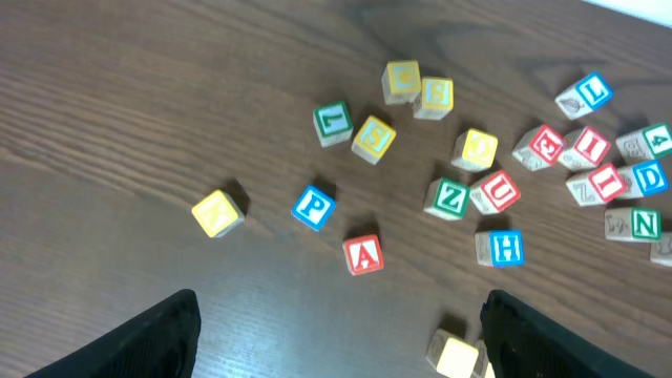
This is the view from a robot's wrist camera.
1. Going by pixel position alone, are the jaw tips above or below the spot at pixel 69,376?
above
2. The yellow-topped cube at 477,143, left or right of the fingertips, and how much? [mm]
right 131 millimeters
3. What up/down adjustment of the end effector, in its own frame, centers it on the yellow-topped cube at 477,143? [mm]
down 30 millimeters
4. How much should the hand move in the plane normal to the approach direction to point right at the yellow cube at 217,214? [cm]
left 10.4 centimeters and down 7.8 centimeters
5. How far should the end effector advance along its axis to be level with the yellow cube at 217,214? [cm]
about 18.5 centimeters
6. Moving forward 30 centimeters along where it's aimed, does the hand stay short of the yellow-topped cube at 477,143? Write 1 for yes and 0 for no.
0
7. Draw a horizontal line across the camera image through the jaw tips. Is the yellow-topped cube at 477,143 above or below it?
above
